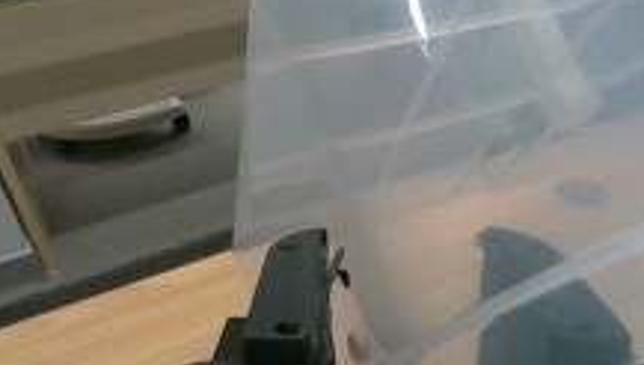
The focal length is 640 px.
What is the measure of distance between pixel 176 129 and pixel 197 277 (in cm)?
152.9

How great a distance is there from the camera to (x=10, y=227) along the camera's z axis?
4.428ft

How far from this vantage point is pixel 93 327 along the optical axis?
0.437 meters

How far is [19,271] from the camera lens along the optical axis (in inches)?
55.19

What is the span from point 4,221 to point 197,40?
549mm

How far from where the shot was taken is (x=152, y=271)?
1423mm

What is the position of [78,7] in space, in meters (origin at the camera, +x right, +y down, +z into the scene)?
(-0.460, -0.329, 1.263)

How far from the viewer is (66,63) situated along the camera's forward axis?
4.243 ft

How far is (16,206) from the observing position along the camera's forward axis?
4.393 feet

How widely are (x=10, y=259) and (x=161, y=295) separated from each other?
3.530 feet

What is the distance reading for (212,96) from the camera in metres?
2.139

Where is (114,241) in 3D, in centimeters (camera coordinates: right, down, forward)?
(-49.0, 14.2, 152.5)

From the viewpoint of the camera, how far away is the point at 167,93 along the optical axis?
1406mm

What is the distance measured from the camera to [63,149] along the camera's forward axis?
1.899 metres

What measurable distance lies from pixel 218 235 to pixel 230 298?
42.55 inches

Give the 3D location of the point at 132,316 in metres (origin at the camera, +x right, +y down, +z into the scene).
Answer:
(-0.132, 0.094, 0.445)
